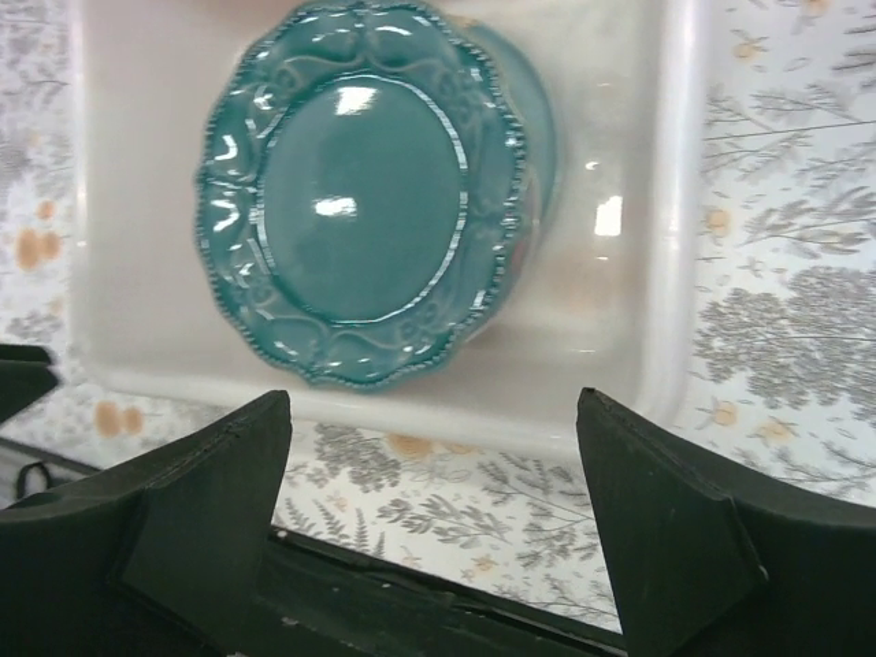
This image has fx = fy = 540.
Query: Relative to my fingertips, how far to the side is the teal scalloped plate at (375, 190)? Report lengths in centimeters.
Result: left 3.3 centimeters
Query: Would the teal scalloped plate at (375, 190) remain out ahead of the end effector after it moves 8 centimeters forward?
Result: yes
